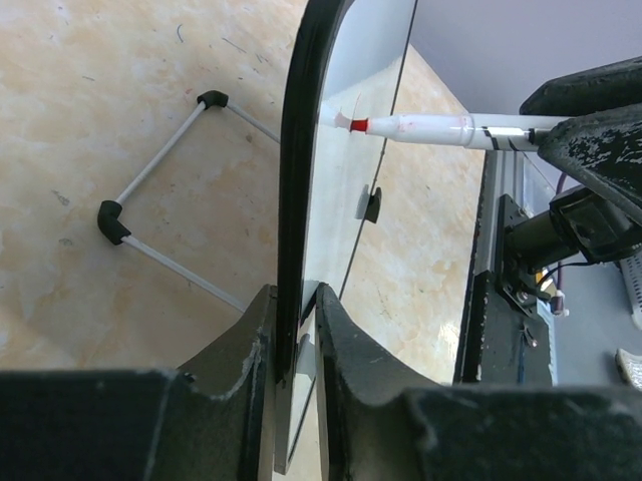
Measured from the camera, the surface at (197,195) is 28.1 cm away.
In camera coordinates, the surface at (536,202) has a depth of 72.6 cm.
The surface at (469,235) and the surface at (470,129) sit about 42.2 cm from each other.
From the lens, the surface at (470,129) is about 12.4 cm away.
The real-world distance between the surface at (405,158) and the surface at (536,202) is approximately 34.1 cm.
